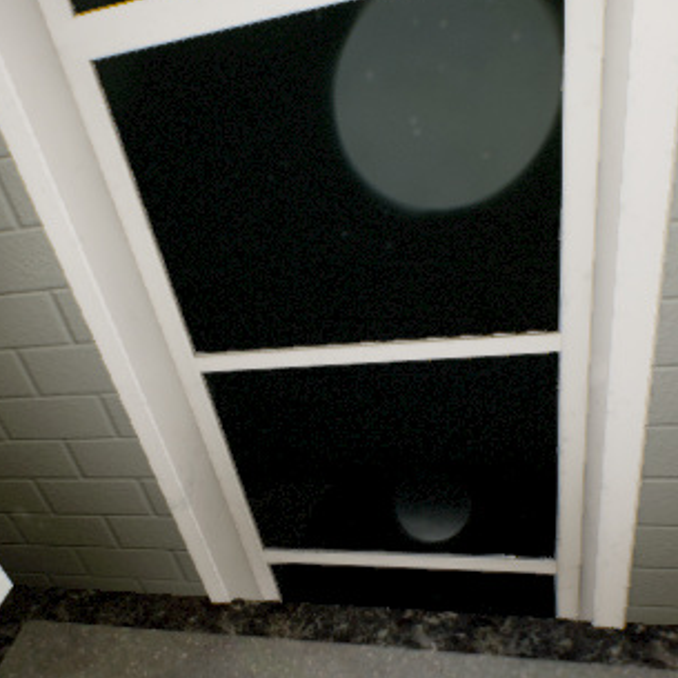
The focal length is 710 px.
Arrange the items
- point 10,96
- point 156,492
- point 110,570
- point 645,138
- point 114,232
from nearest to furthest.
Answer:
point 645,138, point 10,96, point 114,232, point 156,492, point 110,570

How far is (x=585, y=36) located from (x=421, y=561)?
1586 mm

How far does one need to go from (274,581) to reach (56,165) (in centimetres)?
166

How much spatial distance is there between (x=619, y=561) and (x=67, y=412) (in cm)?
162

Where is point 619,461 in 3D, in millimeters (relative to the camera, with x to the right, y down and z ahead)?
(668, 310, 1769)

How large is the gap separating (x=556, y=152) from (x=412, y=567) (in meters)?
1.43

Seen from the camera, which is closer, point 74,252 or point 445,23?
point 445,23

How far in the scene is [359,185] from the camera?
1744 mm

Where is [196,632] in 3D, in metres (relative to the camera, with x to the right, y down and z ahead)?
(-0.49, 1.02, 2.30)

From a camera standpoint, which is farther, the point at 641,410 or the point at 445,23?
the point at 641,410

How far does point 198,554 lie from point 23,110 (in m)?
1.42

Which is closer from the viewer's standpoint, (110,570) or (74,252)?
(74,252)

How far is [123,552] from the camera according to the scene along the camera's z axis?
2.38 meters

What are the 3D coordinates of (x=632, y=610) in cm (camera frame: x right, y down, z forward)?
(85, 80, 207)

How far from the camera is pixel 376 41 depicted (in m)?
1.58

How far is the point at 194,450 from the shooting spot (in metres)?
2.18

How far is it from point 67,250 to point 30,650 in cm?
154

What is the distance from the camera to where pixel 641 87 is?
1351 mm

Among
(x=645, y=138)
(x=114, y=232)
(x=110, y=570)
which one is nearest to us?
(x=645, y=138)

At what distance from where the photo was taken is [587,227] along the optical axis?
1.68m

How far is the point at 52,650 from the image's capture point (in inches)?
91.4

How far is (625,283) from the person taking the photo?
1.53 meters

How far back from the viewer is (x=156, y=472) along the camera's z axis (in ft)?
6.85
